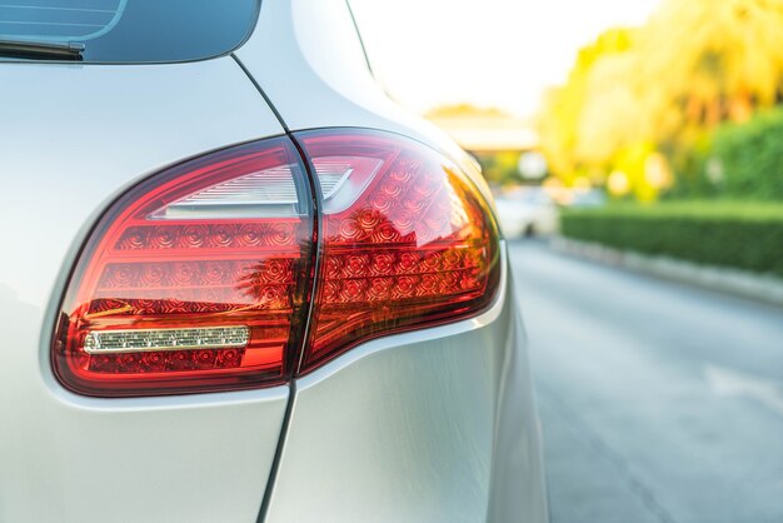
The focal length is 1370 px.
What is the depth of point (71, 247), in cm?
146.8
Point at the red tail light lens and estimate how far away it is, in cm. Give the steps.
Location: (259, 262)
Edge pixels: (56, 329), (484, 205)
Size in the image = √((484 - 56)² + (329 - 205)²) = 446 px
Real size ≈ 48.0 cm
Distance = focal length · real size / size in the image = 1370 · 48.0 / 446 = 147.4 cm
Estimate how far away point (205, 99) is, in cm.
148.6
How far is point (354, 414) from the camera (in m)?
1.475
